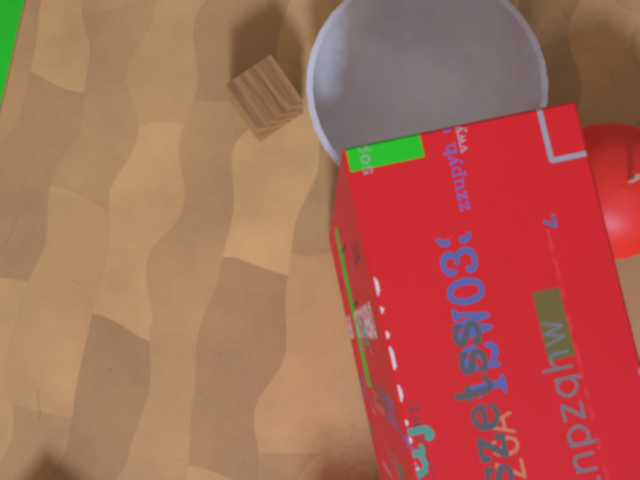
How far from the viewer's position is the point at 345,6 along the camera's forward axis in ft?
1.424

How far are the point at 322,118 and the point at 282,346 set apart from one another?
0.114 meters

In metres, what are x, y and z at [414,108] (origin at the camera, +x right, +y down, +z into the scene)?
(0.048, -0.066, 0.458)

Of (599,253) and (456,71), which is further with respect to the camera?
(456,71)

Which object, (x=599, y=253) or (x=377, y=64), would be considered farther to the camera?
(x=377, y=64)

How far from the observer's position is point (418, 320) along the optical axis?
0.236 m

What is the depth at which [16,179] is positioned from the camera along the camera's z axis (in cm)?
45.7

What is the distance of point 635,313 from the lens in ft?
1.482

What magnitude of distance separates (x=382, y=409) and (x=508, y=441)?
78 mm

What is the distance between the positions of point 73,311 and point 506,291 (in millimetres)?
274

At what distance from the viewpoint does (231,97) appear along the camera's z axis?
0.440 metres

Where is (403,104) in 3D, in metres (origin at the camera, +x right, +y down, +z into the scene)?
(0.042, -0.069, 0.458)

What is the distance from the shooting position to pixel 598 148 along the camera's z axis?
40.5cm

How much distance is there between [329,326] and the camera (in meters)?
0.450

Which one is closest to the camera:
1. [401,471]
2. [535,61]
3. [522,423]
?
[522,423]

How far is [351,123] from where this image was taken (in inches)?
17.86

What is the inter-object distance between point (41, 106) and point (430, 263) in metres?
0.291
